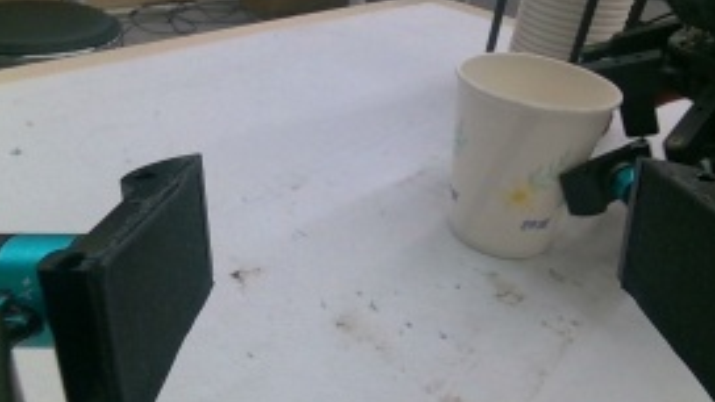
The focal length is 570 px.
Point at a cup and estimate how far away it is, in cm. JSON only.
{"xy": [503, 174], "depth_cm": 25.0}
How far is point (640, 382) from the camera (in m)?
0.22
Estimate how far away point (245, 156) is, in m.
0.33
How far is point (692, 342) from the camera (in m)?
0.09
